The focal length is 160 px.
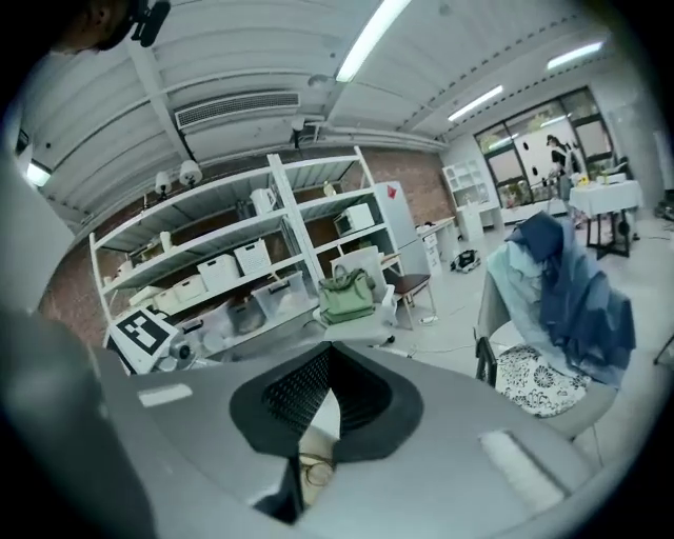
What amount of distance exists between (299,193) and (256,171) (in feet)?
2.600

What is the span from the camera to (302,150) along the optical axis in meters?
2.038

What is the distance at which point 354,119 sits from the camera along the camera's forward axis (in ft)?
6.944

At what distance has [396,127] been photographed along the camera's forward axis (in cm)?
261.0

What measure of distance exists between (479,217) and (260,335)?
478.1cm

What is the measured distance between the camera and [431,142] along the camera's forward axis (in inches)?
108.80

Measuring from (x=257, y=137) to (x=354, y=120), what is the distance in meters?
1.693

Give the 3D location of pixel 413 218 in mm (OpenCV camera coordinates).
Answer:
(1517, -913, 2831)

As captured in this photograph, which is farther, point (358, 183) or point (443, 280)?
point (358, 183)

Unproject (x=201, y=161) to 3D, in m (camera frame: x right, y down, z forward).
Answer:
(-1.612, -1.262, 1.382)

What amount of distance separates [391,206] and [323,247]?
40.48 inches

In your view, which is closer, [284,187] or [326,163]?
[284,187]

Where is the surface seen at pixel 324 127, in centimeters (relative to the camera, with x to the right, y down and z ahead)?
(-13.4, -186.3, 175.6)

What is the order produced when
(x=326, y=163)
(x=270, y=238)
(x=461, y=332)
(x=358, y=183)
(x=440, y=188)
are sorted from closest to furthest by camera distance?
1. (x=461, y=332)
2. (x=326, y=163)
3. (x=270, y=238)
4. (x=358, y=183)
5. (x=440, y=188)

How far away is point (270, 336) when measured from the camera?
5.999ft

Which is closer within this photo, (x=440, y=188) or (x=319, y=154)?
(x=319, y=154)

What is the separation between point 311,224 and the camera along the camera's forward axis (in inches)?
77.29

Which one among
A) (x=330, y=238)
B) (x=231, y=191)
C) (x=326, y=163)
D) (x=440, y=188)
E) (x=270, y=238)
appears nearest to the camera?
(x=231, y=191)

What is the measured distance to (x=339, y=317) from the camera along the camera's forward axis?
3.694ft

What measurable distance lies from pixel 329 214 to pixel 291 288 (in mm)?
1226

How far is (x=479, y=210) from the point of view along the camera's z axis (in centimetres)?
275.6

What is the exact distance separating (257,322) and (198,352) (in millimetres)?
506

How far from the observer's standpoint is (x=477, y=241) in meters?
2.727
